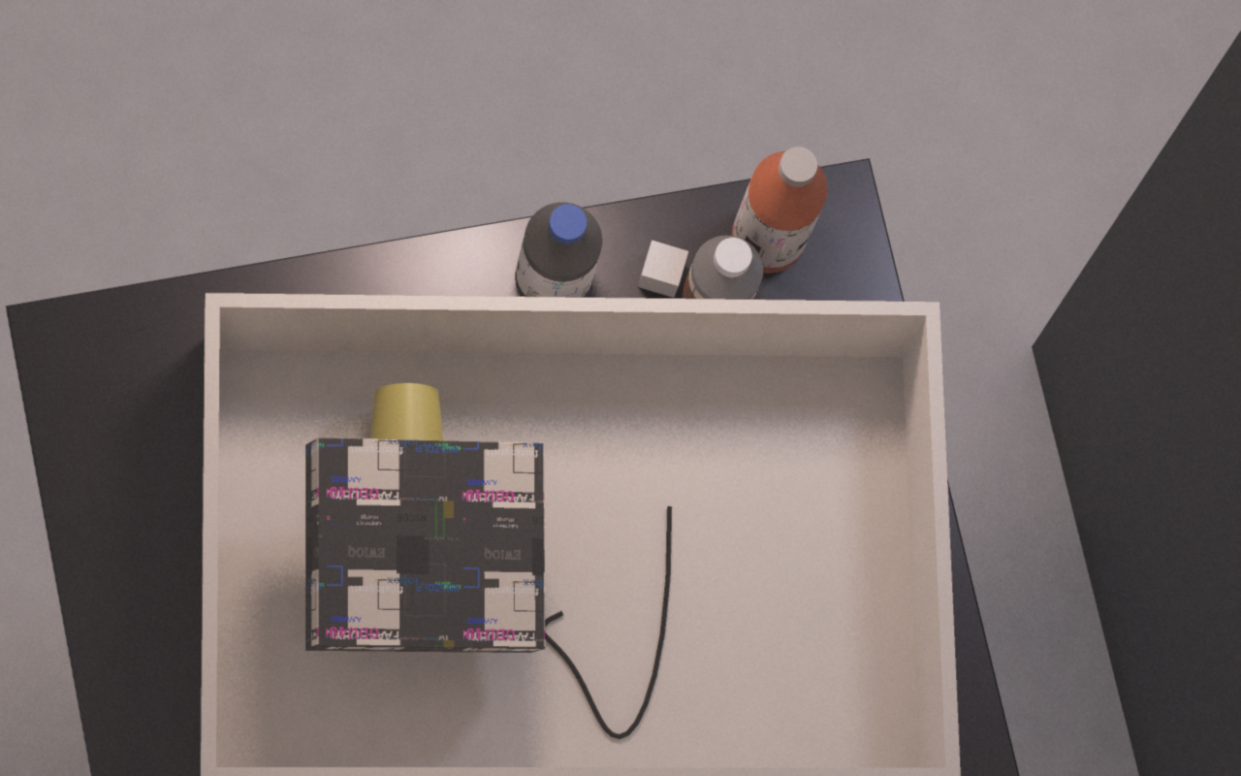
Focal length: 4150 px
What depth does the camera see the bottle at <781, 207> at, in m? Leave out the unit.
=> 3.39
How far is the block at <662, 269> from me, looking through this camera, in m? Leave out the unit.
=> 3.49
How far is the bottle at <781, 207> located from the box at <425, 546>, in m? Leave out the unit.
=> 0.41
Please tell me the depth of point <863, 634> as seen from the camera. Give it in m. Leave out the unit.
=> 3.44
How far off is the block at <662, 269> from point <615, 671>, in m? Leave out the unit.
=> 0.34
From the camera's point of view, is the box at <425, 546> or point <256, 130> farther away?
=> point <256, 130>
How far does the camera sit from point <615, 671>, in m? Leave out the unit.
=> 3.41
